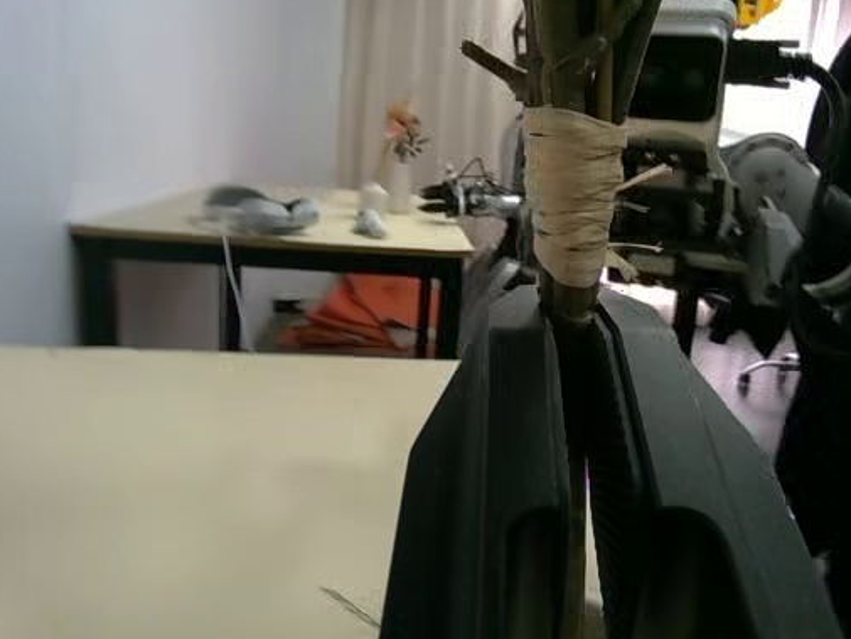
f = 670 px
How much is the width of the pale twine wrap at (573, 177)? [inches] 0.4 inches
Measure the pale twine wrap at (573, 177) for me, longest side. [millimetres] 21 millimetres
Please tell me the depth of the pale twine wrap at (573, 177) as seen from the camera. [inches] 3.1 inches
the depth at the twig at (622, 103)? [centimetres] 7.9 centimetres
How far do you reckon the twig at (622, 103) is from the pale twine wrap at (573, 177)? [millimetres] 11 millimetres
